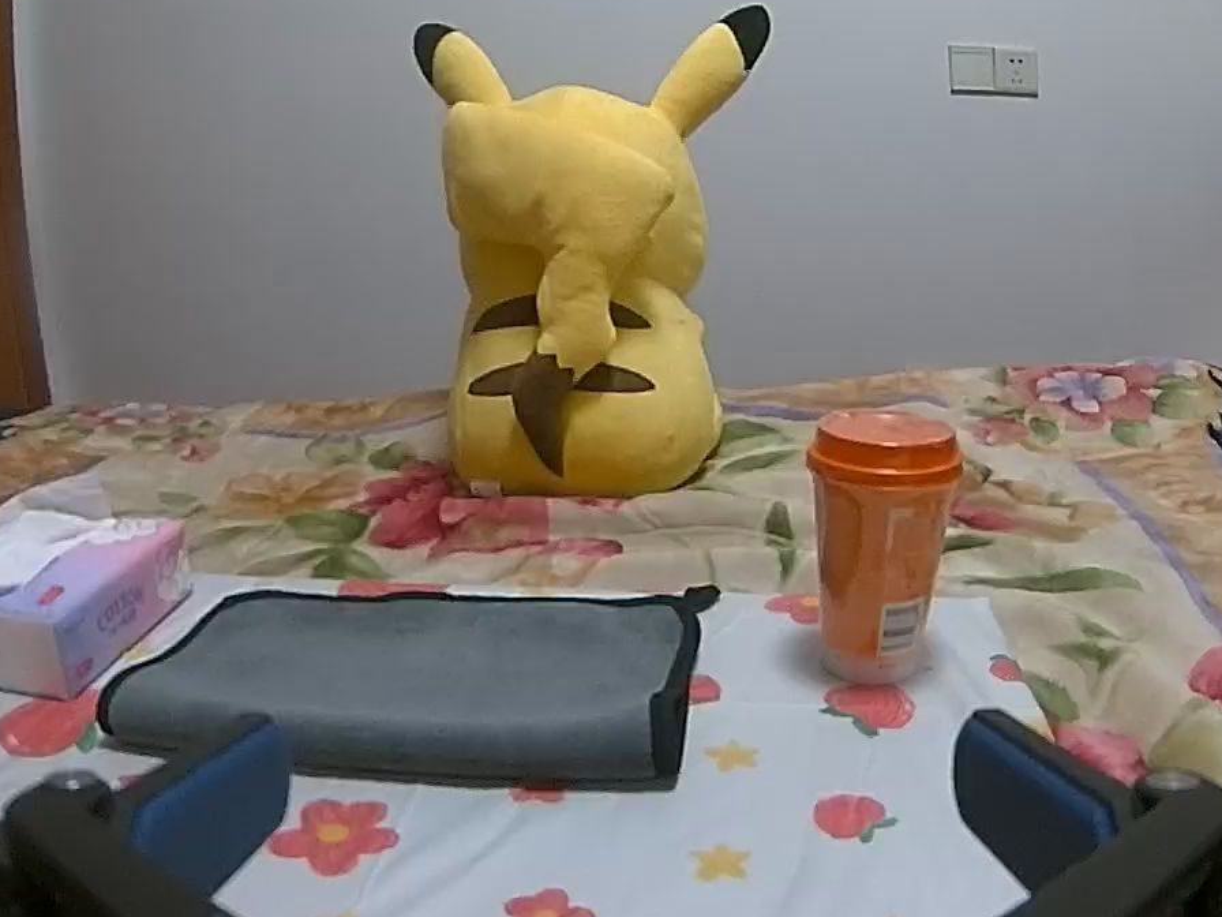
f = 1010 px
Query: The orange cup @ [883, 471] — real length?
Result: 6 inches
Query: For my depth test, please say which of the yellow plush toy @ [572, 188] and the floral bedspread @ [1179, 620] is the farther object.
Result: the yellow plush toy
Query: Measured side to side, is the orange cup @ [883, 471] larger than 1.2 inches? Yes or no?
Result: yes
